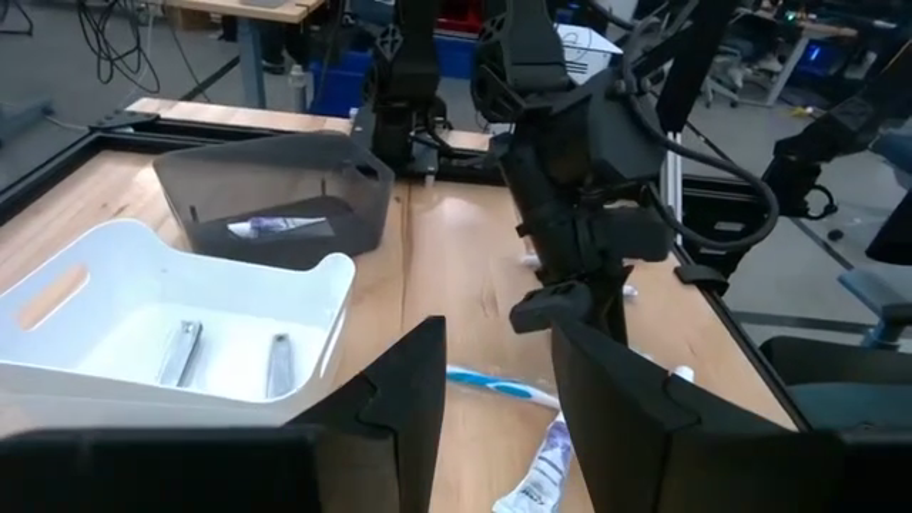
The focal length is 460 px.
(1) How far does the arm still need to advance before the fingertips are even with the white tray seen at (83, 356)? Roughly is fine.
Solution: around 19cm
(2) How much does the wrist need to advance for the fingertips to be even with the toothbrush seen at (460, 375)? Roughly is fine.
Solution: around 22cm
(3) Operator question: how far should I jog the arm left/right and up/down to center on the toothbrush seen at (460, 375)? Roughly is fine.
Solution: left 1cm; down 16cm
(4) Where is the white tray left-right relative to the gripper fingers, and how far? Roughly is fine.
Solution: left 28cm
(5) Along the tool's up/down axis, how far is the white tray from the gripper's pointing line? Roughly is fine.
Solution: down 12cm
